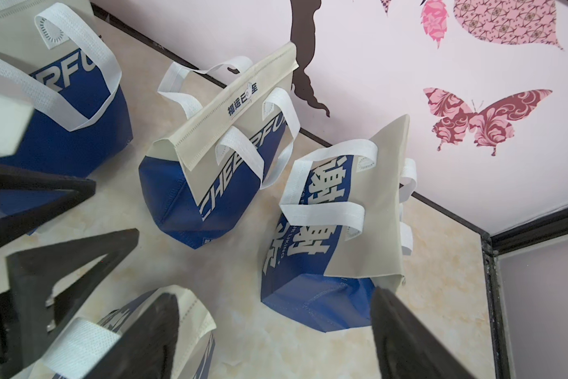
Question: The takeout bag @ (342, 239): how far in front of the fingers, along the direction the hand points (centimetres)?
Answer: 16.6 cm

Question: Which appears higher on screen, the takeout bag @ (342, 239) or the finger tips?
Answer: the takeout bag @ (342, 239)

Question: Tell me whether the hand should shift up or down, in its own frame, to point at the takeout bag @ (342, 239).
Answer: down

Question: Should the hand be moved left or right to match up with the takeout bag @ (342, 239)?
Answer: right

